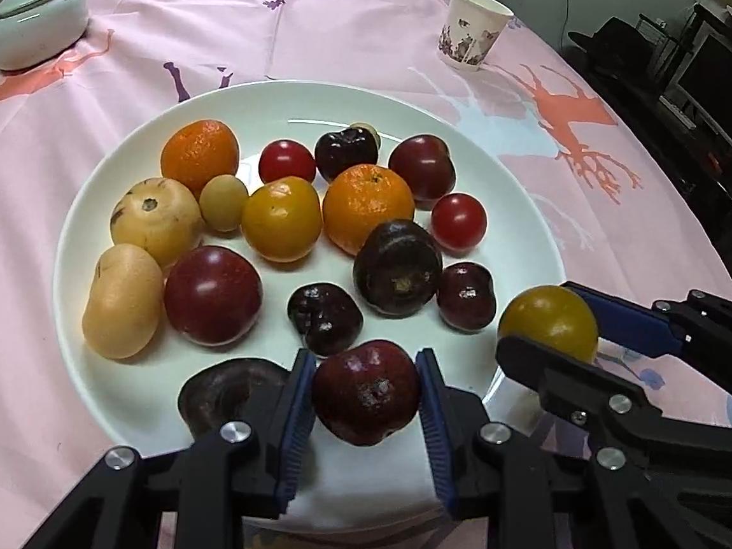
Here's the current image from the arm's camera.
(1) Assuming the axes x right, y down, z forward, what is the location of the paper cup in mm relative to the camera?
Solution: (113, -238, 345)
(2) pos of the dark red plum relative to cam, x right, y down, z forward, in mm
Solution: (1, 37, 104)
